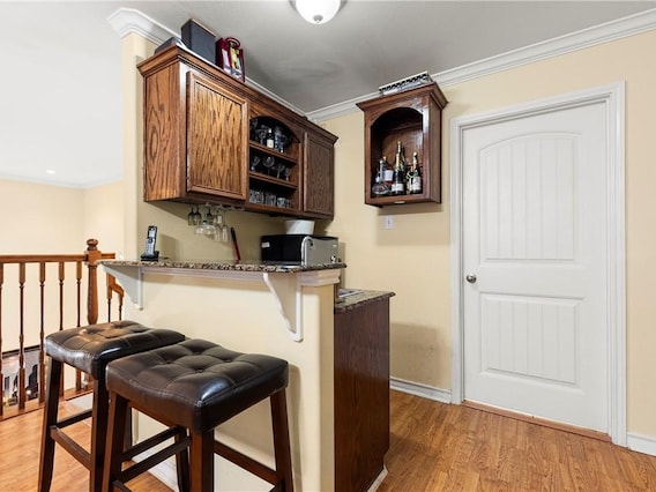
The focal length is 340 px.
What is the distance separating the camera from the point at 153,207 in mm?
1854

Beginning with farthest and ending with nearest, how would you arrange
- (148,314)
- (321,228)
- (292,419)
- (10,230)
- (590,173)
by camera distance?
(10,230)
(321,228)
(590,173)
(148,314)
(292,419)

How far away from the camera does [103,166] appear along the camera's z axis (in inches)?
191

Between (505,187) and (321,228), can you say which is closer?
(505,187)

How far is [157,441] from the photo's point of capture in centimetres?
123

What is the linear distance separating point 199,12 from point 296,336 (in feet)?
5.78

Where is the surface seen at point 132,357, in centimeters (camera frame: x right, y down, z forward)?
(-65, 37, 110)

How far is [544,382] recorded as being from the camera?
2213 mm

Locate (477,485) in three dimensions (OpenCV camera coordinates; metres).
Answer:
(0.68, 1.09, 1.57)

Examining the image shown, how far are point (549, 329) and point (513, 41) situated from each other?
1794 millimetres

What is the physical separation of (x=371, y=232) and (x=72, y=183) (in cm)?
579

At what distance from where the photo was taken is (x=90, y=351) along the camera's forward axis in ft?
3.93

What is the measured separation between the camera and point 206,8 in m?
1.75

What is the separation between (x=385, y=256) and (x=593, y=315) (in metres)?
1.33

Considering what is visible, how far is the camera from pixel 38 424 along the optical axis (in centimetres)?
200

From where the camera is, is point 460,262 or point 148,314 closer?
point 148,314

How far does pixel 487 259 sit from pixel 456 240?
0.24 metres

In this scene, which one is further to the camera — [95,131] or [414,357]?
[95,131]

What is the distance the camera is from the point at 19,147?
153 inches

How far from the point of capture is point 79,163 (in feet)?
15.2

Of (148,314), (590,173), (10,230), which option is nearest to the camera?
(148,314)

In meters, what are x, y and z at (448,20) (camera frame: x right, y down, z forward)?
(0.66, -1.25, 1.91)

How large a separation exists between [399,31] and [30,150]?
4562 mm
